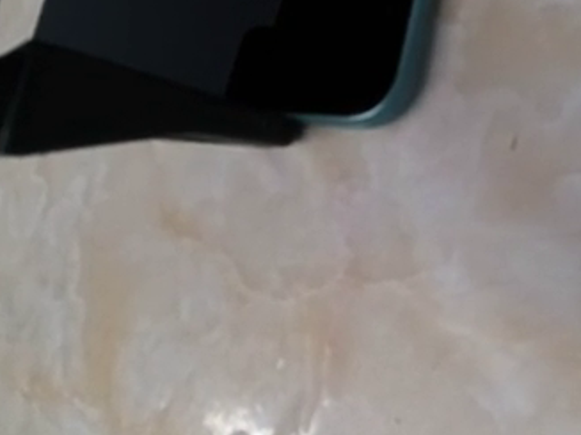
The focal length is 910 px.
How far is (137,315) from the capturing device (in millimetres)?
255

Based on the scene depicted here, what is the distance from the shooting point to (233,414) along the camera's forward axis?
0.23m

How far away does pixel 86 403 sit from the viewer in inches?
10.32

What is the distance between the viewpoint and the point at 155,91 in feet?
0.62

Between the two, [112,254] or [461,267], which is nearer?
[461,267]

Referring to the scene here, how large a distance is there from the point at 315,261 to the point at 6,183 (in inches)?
5.34

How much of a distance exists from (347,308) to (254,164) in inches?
1.91

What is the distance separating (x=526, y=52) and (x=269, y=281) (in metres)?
0.09

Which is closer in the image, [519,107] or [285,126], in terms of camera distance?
[519,107]

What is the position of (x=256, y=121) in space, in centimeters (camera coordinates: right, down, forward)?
(-0.8, -2.3, 21.4)

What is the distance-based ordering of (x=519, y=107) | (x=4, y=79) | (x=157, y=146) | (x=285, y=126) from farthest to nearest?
(x=157, y=146)
(x=285, y=126)
(x=519, y=107)
(x=4, y=79)

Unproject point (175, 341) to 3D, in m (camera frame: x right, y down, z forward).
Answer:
(-0.031, 0.034, 0.244)

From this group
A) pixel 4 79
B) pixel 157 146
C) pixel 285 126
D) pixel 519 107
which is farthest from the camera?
pixel 157 146

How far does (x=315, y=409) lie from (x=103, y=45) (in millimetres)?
134

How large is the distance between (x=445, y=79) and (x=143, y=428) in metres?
0.12

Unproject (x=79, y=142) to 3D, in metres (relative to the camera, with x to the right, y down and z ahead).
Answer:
(-0.042, -0.015, 0.177)

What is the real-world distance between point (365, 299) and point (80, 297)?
0.10 m

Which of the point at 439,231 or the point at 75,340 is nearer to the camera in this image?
the point at 439,231

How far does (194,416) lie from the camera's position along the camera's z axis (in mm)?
236

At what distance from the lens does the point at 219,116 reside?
0.20m

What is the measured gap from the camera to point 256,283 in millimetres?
230

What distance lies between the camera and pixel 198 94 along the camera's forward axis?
0.652ft

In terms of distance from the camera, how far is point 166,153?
259mm
